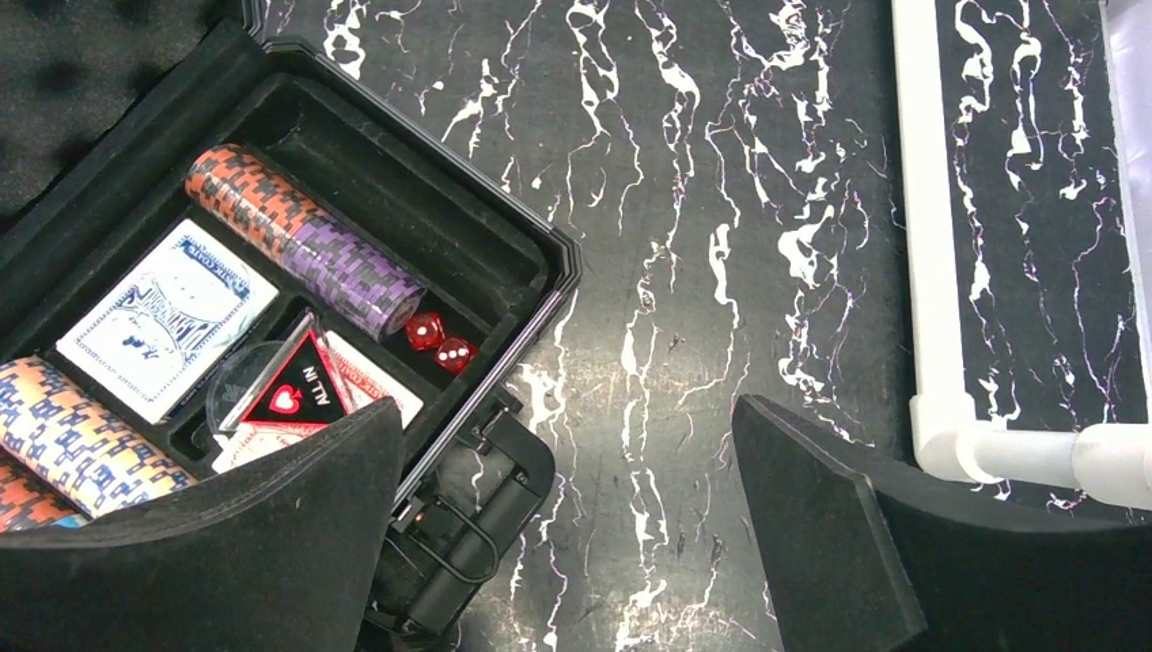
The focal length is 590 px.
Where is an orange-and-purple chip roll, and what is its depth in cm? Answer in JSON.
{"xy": [306, 245], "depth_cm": 30.5}
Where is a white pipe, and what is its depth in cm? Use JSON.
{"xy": [924, 231], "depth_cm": 36.9}
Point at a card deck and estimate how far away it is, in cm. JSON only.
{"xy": [163, 319], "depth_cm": 30.5}
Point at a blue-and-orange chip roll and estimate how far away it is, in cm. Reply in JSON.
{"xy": [68, 442], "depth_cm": 27.9}
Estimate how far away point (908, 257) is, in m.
0.38
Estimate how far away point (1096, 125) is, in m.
0.42
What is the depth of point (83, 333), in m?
0.30
